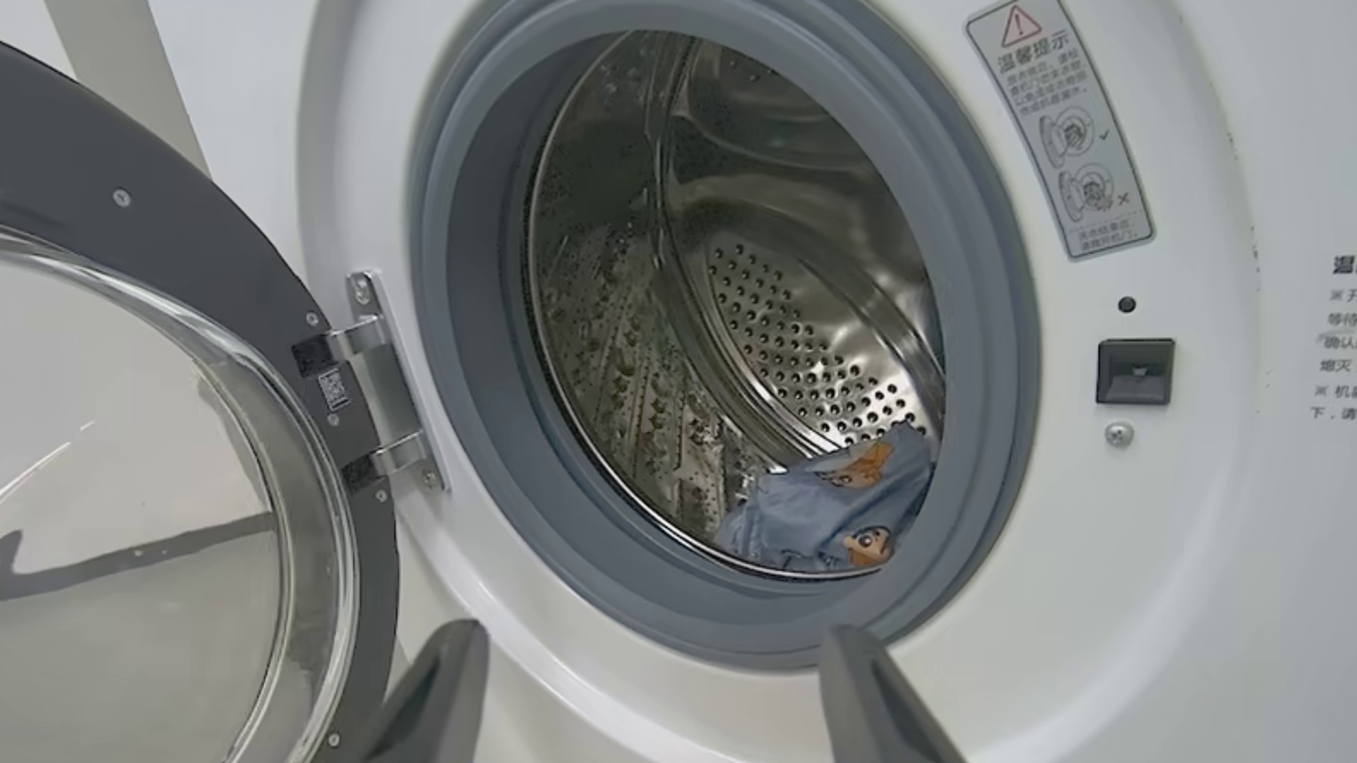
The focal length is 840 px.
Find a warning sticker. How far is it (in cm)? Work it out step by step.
Location: (1028, 42)
Edges: (1009, 1), (1119, 245)
Size in the image = √((1119 - 1009)² + (245 - 1)²) = 268 px
Physical size ≈ 8.0 cm
Distance from the camera = focal length × physical size / size in the image = 840 × 8.0 / 268 = 25.1 cm
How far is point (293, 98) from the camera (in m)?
0.414
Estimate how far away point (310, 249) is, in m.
0.473
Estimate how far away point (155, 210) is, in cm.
40.4
